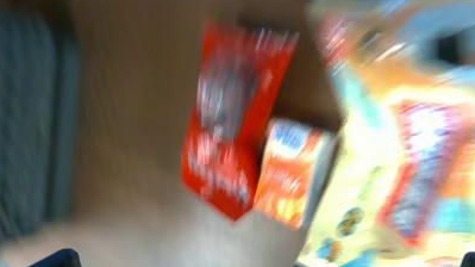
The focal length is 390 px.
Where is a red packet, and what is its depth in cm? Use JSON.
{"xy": [245, 55], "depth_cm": 32.8}
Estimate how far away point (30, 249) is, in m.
0.767
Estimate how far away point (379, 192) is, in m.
0.251
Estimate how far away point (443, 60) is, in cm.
19.6
